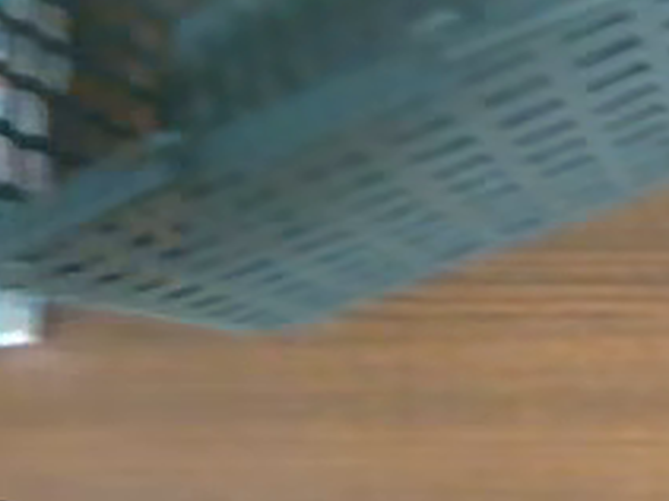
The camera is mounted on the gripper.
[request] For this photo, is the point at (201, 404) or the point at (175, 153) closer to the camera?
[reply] the point at (175, 153)
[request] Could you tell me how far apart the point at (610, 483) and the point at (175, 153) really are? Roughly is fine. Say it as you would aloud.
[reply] thirty centimetres
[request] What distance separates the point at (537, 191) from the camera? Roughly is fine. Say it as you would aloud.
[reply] forty-seven centimetres
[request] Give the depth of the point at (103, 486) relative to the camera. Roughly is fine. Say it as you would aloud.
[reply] sixty-five centimetres
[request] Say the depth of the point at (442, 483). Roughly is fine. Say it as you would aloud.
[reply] fifty-six centimetres
